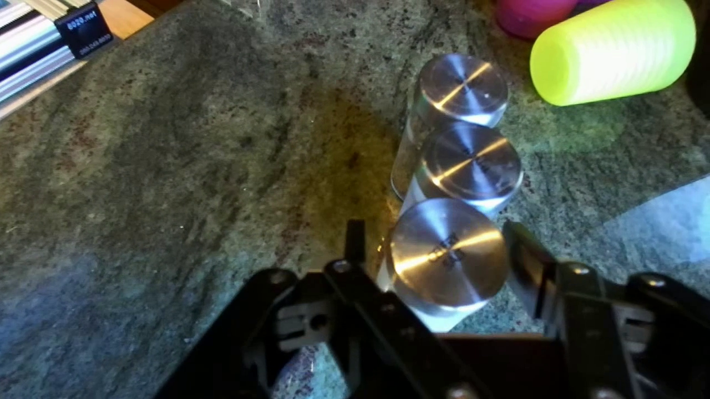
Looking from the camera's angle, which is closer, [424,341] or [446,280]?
[424,341]

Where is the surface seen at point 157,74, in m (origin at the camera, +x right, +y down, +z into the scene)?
(-0.147, -0.093, 0.297)

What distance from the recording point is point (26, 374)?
0.196 m

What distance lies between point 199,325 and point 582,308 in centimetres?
18.5

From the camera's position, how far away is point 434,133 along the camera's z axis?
17.7 centimetres

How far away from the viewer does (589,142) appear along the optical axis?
0.303 m

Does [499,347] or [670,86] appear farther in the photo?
[670,86]

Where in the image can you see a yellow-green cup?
(616, 52)

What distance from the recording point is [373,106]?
0.302 m

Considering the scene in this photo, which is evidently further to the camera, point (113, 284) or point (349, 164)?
point (349, 164)

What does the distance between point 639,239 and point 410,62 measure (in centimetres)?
20.7

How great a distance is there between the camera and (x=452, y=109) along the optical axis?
0.614 feet

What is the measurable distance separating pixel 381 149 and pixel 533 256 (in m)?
0.161

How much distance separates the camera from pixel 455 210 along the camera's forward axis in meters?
0.154

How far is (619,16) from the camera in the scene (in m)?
0.280

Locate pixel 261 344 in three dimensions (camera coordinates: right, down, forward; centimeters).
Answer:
(-2.2, 3.3, 9.3)

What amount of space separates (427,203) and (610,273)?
167mm

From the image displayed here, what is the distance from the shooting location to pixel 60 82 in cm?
28.6
